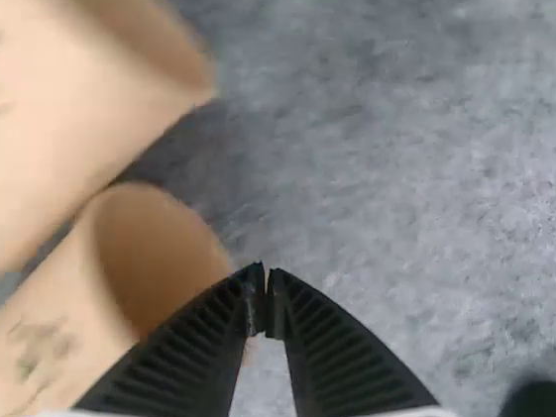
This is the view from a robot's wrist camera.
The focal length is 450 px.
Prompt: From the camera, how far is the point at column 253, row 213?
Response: Around 18.6 centimetres.

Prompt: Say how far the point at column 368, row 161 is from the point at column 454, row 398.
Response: Around 12.6 centimetres.

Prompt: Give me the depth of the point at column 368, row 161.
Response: Around 18.1 centimetres.

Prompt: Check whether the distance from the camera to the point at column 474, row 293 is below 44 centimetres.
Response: Yes.

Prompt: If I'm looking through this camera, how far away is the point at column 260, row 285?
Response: Around 12.4 centimetres.

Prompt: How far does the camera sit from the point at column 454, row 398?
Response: Around 21.4 centimetres.

